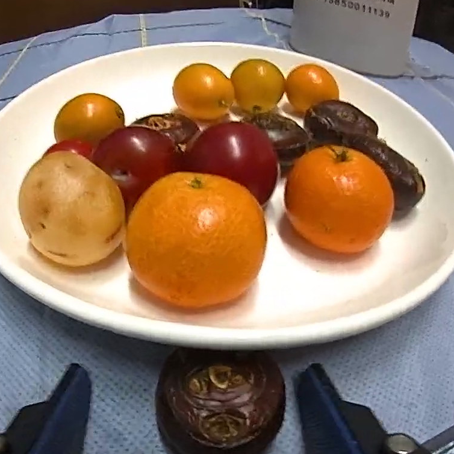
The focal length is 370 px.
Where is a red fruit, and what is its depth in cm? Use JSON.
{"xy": [237, 151], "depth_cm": 13.7}
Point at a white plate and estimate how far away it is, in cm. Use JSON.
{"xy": [304, 297], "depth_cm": 13.4}
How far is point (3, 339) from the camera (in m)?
0.135
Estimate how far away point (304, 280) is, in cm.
14.0
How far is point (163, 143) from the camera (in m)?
0.140
